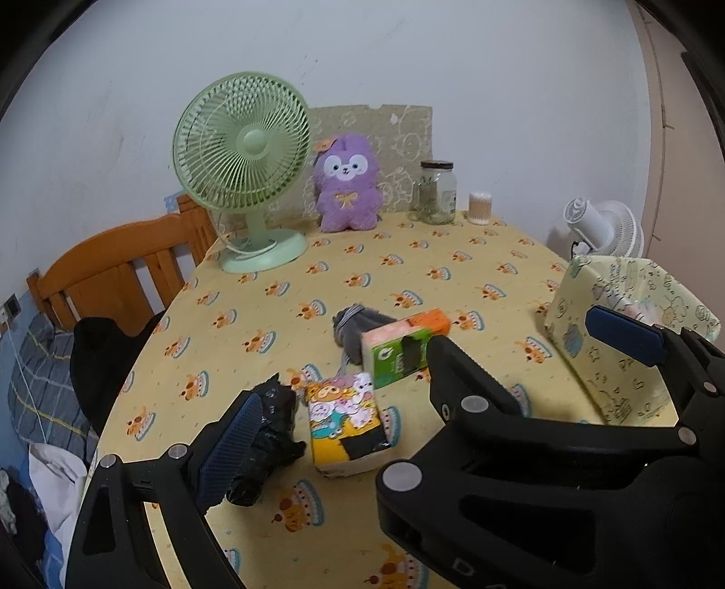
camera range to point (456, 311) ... 31.7 centimeters
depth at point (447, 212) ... 56.5 centimeters
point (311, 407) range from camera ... 19.6 centimeters
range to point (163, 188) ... 50.4 centimeters
